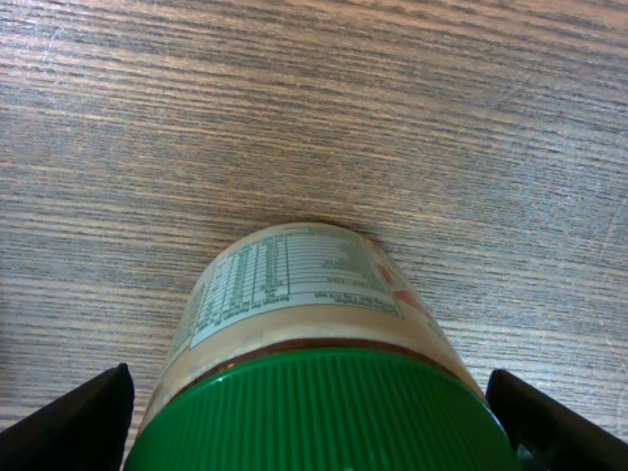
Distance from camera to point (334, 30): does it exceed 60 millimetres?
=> Yes
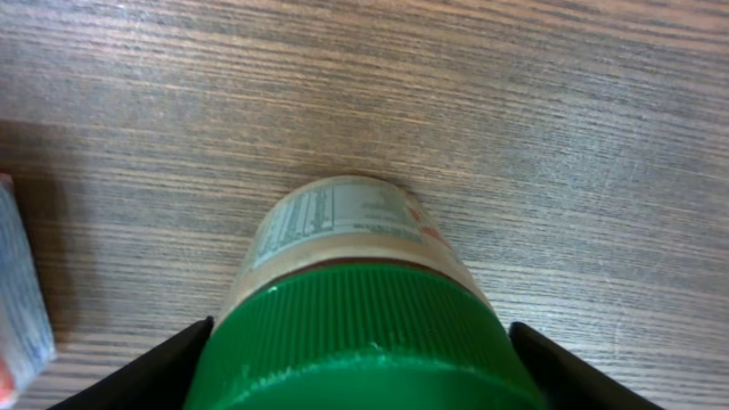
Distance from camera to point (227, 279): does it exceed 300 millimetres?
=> No
